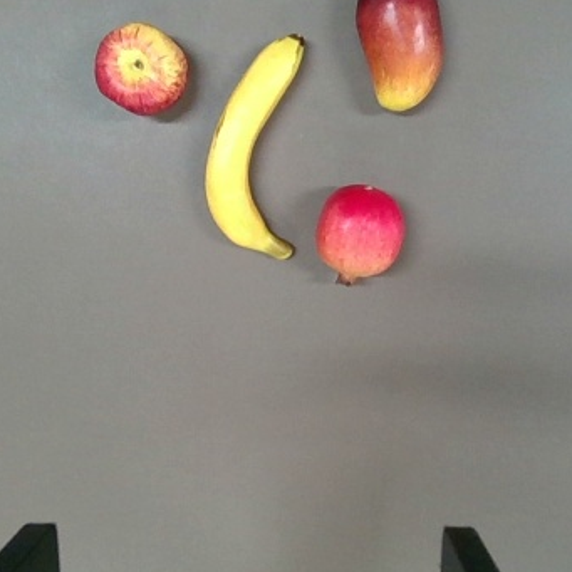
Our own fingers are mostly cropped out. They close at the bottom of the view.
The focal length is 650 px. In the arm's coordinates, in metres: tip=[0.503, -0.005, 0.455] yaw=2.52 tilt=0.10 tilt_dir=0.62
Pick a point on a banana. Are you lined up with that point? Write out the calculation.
Banana: pixel (247, 148)
Spot straight below the gripper: (296, 289)
Error right in the picture ~ -0.039 m
Error up in the picture ~ 0.130 m
Picture right, in the arm's axes = (cos(yaw), sin(yaw)) = (cos(2.52), sin(2.52)) = (-0.813, 0.582)
Picture up, in the arm's axes = (-sin(yaw), cos(yaw)) = (-0.582, -0.813)
Move = error right * picture right + error up * picture up = -0.039 * (-0.813, 0.582) + 0.130 * (-0.582, -0.813) = (-0.044, -0.128) m
Target = tip + move = (0.503, -0.005) + (-0.044, -0.128) = (0.459, -0.133) m
Length of the move = sqrt((-0.044)**2 + (-0.128)**2) = 0.135 m
Lined up (within 0.02 m)? 0.135 >= 0.02, so no
